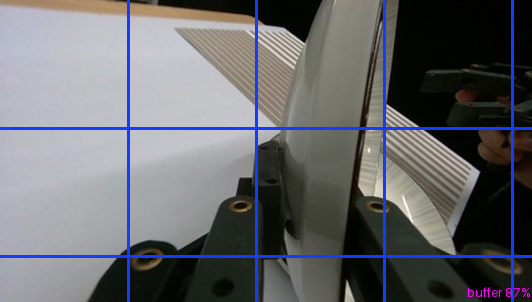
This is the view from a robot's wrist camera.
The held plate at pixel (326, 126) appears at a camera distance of 3 inches.
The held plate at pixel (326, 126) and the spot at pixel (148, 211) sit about 7 inches from each other.
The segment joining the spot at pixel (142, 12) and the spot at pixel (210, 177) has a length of 14 inches.
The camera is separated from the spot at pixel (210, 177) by 9 inches.
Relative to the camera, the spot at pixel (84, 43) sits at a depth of 12 inches.
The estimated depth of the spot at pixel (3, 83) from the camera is 9 inches.
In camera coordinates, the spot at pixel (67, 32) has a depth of 12 inches.
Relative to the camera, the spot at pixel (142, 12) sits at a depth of 17 inches.
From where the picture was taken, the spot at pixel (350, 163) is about 3 inches away.
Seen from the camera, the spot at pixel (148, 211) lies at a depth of 8 inches.
